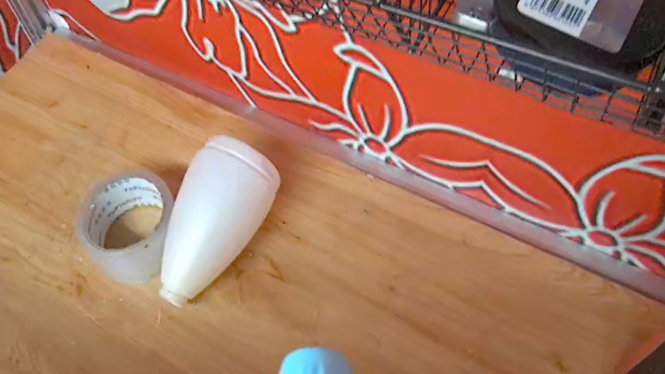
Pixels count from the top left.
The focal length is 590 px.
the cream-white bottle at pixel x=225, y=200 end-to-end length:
149 mm.
